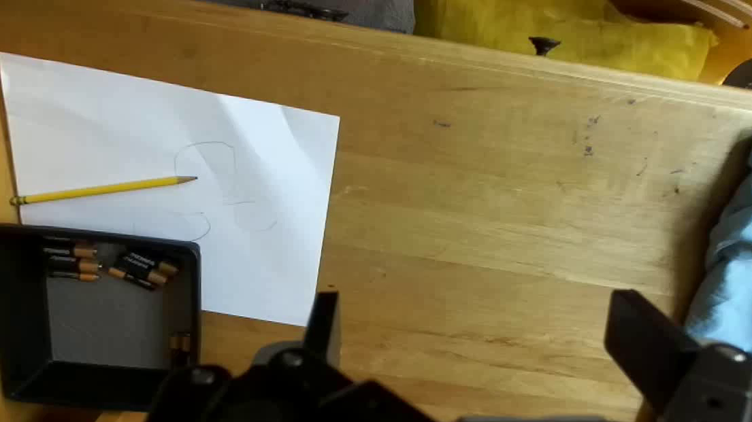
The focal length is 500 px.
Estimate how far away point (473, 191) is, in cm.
46.1
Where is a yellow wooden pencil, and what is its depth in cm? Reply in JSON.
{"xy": [101, 190], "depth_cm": 46.5}
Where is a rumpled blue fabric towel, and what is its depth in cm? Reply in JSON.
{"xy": [747, 286], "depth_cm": 46.7}
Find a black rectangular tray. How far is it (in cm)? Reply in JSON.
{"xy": [98, 382], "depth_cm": 53.0}
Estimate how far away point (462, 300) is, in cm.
51.1
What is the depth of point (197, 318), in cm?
49.8
